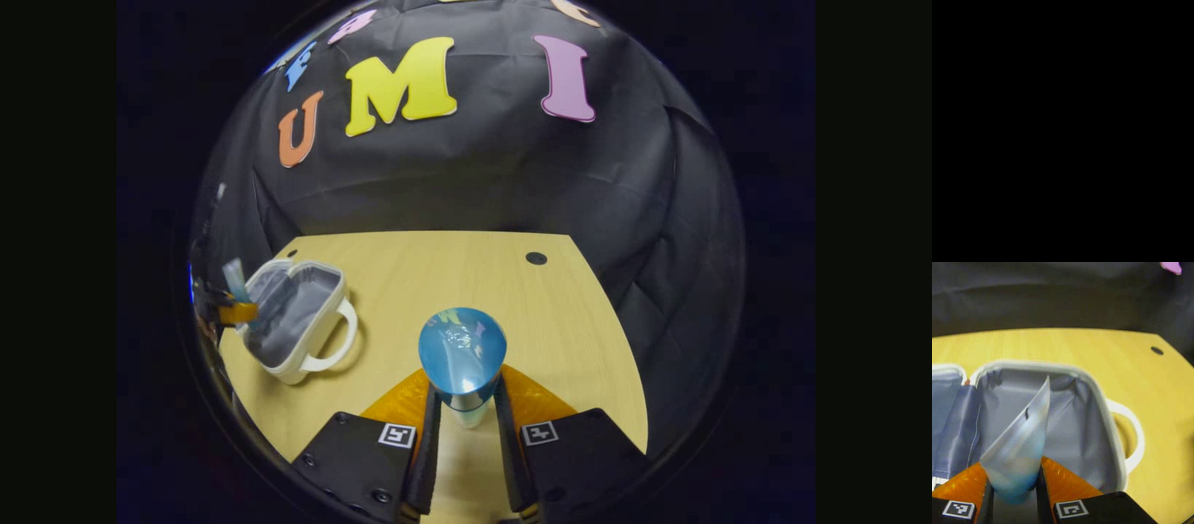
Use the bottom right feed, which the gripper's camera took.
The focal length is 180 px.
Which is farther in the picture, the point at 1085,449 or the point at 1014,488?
the point at 1085,449

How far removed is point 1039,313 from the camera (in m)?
0.454

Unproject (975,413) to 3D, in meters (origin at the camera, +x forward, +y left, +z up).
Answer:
(0.209, 0.118, -0.033)

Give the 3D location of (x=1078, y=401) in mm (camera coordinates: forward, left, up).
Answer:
(298, -28, -17)

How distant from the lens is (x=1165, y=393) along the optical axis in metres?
0.385

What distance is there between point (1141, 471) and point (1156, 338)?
23.37 inches

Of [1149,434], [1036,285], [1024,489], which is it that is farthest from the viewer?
[1036,285]

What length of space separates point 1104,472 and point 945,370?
0.303 m

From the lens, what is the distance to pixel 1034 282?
0.368 m

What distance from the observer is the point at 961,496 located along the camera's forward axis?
7.0 cm

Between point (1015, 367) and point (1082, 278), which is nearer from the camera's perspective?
point (1015, 367)

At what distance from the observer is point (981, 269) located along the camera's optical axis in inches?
11.74

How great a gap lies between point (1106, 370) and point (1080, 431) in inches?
8.28

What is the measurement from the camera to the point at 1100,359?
0.434 meters

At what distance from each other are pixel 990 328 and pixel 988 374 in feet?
0.921

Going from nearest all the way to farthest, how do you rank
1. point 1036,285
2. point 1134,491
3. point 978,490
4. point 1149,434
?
point 978,490
point 1134,491
point 1149,434
point 1036,285

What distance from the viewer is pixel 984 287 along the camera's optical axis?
0.342m

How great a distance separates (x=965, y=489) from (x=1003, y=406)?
201 millimetres

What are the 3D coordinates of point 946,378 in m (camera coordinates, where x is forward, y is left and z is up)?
(0.241, 0.196, 0.026)

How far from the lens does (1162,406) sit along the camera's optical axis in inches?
13.74

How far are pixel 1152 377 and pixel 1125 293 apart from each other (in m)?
0.312

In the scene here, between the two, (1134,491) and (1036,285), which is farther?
(1036,285)

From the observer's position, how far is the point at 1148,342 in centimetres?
56.7
